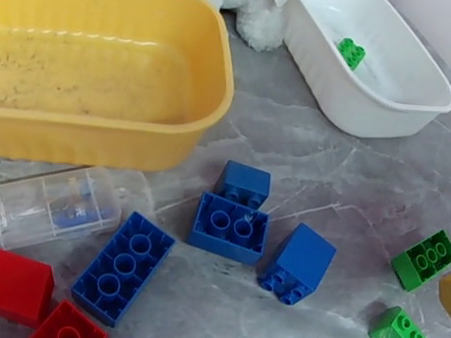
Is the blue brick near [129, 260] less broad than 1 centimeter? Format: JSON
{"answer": false}
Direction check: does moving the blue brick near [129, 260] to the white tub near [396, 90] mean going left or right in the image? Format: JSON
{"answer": "right"}
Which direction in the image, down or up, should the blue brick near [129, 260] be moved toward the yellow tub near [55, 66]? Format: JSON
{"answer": "up"}
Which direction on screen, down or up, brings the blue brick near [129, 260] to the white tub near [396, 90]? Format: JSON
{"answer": "up"}
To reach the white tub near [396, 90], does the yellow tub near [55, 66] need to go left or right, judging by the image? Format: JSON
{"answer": "right"}
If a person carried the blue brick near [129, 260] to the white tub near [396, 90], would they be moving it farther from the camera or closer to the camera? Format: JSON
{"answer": "farther"}
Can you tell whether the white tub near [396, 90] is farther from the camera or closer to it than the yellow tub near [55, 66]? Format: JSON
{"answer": "farther"}
